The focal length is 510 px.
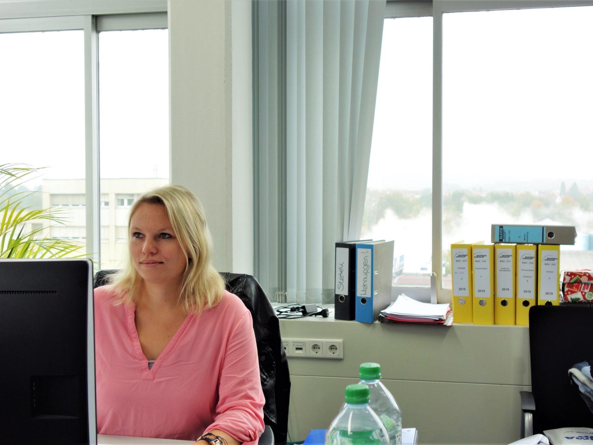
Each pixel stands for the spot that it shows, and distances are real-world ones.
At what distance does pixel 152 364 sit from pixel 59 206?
167 cm

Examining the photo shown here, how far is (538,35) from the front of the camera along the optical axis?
2228mm

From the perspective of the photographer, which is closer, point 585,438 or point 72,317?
point 72,317

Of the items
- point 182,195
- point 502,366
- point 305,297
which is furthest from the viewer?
point 305,297

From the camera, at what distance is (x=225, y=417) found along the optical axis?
4.02 feet

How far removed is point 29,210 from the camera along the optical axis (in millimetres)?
2715

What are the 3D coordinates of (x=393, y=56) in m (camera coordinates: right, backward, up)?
(0.46, -2.37, 0.78)

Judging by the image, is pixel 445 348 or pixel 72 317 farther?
pixel 445 348

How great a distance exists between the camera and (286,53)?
7.62ft

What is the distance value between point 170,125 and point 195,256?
0.85 meters

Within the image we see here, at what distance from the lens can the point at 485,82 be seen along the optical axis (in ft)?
7.49

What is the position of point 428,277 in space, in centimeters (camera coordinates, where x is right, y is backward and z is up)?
(62, -236, -26)

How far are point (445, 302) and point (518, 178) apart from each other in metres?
0.65

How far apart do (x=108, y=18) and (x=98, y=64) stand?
24 cm

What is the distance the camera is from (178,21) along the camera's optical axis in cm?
209

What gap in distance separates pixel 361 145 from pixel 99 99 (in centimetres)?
139

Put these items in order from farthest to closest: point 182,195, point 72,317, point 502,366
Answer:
1. point 502,366
2. point 182,195
3. point 72,317

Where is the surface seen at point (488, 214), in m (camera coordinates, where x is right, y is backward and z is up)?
(0.88, -2.29, 0.04)

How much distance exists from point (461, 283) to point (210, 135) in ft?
3.82

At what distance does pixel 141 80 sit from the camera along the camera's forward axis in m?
2.65

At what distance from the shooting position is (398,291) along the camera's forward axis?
237 centimetres

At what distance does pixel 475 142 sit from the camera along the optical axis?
2299 millimetres
